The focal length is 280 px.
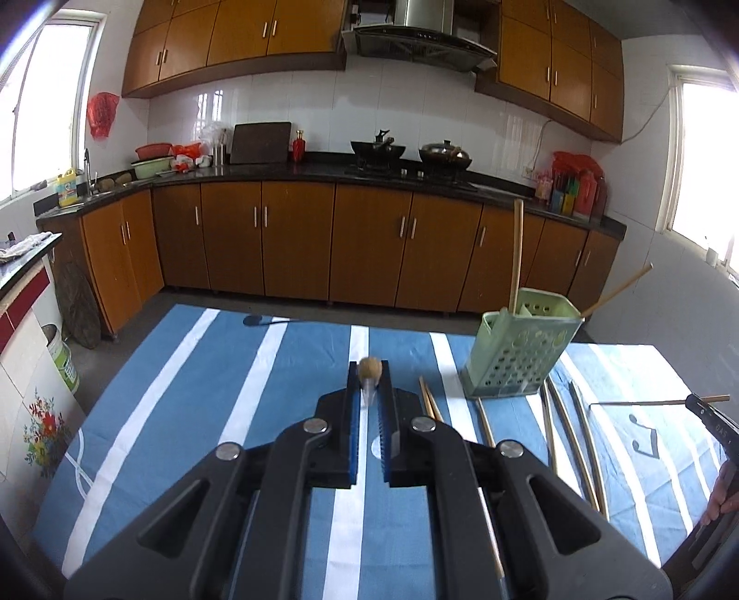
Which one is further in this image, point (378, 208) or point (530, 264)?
point (530, 264)

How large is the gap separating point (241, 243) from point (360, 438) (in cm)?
139.4

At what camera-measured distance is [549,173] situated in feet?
5.32

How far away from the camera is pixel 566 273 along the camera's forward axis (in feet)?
4.87

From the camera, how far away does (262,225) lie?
4.467 ft

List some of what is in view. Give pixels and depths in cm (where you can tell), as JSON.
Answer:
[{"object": "green perforated utensil holder", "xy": [520, 353], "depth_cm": 30.6}, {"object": "blue striped tablecloth", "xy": [194, 392], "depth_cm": 29.4}, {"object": "wooden chopstick", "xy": [370, 369]}]

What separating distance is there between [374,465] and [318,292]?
1359 mm

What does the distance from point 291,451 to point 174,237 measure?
1.78 m

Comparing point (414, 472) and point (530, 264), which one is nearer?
point (414, 472)

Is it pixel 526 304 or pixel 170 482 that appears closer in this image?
pixel 170 482

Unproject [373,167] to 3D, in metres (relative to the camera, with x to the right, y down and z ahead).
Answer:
(0.026, -0.744, 1.456)

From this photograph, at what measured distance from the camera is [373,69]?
54.68 inches

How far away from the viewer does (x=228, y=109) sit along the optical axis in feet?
4.84

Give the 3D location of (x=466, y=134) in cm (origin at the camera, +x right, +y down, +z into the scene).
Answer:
(65.8, -112.4, 159.6)

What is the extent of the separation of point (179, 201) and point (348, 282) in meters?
1.09

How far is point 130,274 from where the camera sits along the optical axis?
116.5cm

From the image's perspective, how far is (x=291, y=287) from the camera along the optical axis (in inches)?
61.03

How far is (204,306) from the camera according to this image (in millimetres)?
1496
